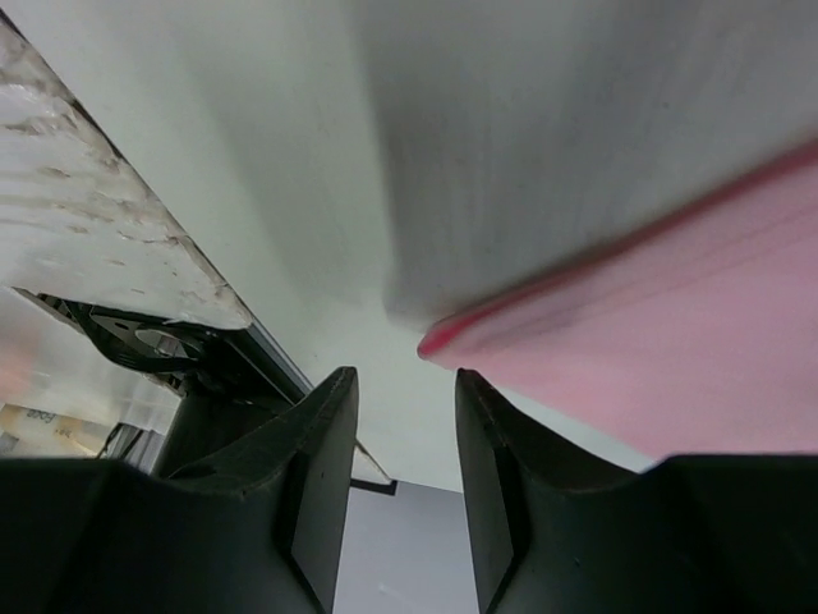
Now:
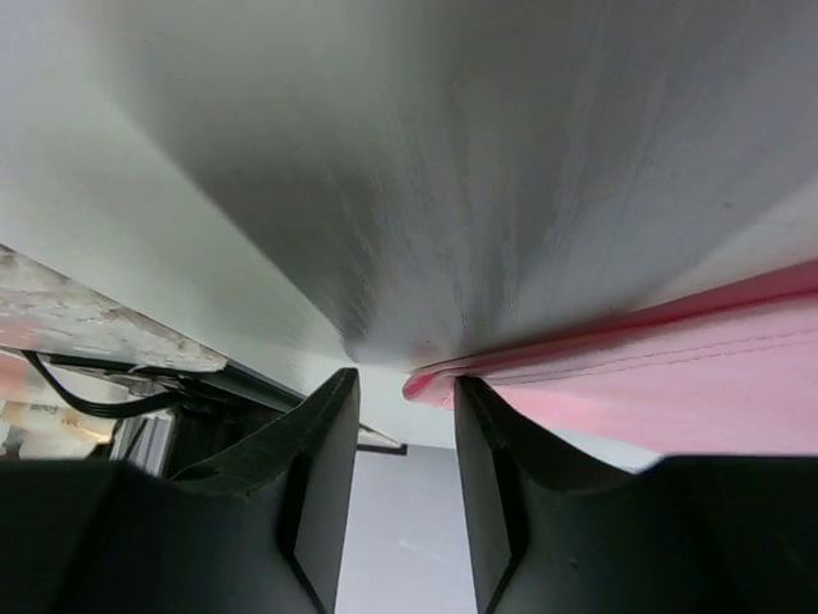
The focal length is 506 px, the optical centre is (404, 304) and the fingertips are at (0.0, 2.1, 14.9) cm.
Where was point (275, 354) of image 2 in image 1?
[299, 310]
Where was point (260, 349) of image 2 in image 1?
[287, 303]
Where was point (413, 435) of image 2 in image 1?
[404, 469]
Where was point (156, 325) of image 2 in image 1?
[205, 262]
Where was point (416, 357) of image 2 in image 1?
[432, 308]
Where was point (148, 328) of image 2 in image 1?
[199, 262]
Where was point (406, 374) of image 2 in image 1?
[421, 333]
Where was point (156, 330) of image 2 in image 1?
[204, 267]
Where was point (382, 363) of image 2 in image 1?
[401, 317]
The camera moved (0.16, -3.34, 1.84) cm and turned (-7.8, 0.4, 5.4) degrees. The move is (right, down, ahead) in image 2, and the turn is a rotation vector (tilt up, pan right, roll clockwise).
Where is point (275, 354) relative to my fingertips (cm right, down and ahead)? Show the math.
Same point in image 1: (299, 310)
Lens distortion: small
Without the rotation = (299, 310) rotated by (7.8, -0.4, -5.4) degrees = (292, 251)
Parallax in y = 251 - 354 = -103 px
Pixels from centre = 251 - 304 = -53 px
Depth = (focal length * move down - pixels from centre * move ahead) / parallax = (506 * (-3.34) - (-53) * 1.84) / (-103) = (-1690.04 - (-97.52)) / (-103) = -1592.52 / (-103) = 15.5 cm
Right of the camera = (x - centre x) * depth / focal length = (275 - 404) * 15.5 / 506 = -4.0 cm
Down from the camera = (y - centre y) * depth / focal length = (354 - 304) * 15.5 / 506 = 1.5 cm
From the fingertips = (right, down, depth) - fingertips = (-4.0, 1.5, 15.5) - (0.0, 2.1, 14.9) = (-4.0, -0.6, 0.6) cm
Would the fingertips close on that exact spot? maybe
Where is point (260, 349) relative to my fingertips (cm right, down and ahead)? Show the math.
Same point in image 1: (287, 303)
Lens distortion: small
Without the rotation = (287, 303) rotated by (7.8, -0.4, -5.4) degrees = (279, 245)
Parallax in y = 245 - 349 = -104 px
Pixels from centre = 245 - 304 = -59 px
Depth = (focal length * move down - pixels from centre * move ahead) / parallax = (506 * (-3.34) - (-59) * 1.84) / (-104) = (-1690.04 - (-108.56)) / (-104) = -1581.48 / (-104) = 15.2 cm
Right of the camera = (x - centre x) * depth / focal length = (260 - 404) * 15.2 / 506 = -4.3 cm
Down from the camera = (y - centre y) * depth / focal length = (349 - 304) * 15.2 / 506 = 1.4 cm
From the fingertips = (right, down, depth) - fingertips = (-4.3, 1.4, 15.2) - (0.0, 2.1, 14.9) = (-4.3, -0.7, 0.3) cm
Would the fingertips close on that exact spot? maybe
